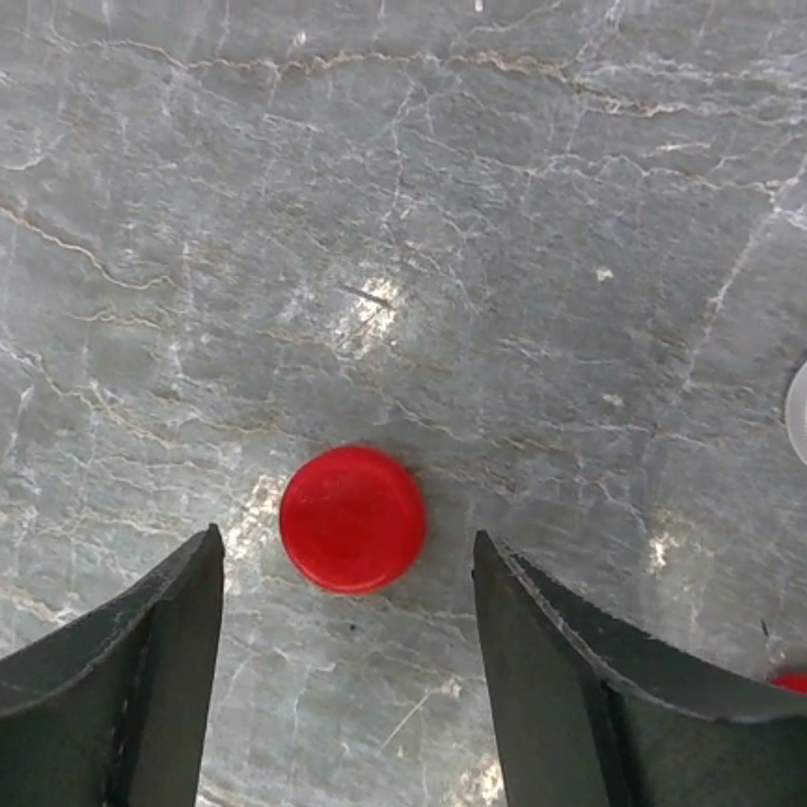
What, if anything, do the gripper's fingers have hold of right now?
Nothing; the fingers are open
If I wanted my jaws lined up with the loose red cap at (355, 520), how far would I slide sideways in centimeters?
Close to 0.1 cm right.
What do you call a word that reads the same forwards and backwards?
A word that reads the same in both directions is called a palindrome.
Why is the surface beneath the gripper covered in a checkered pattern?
It isn't checkered; the surface is grey with pale and brownish veins, like marble.
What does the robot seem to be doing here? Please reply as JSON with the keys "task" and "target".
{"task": "reaching to pick up an object", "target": "round red disc"}
